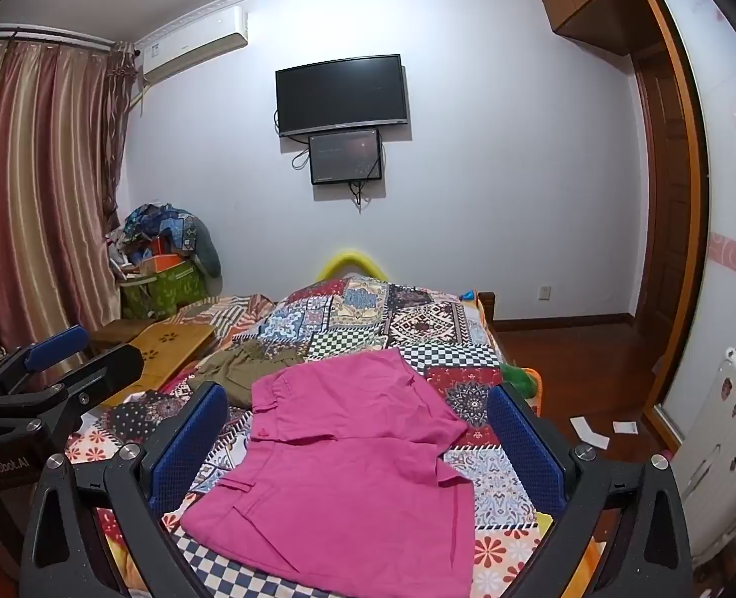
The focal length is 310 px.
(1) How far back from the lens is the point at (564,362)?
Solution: 1.50 metres
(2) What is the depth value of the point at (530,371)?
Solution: 0.58 metres
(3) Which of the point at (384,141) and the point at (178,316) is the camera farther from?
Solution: the point at (384,141)
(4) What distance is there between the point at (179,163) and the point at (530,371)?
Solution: 2.25 metres
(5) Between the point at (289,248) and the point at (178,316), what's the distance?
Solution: 0.82 metres
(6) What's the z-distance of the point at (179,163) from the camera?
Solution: 1.69 metres
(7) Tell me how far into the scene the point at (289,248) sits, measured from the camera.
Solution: 1.86 metres
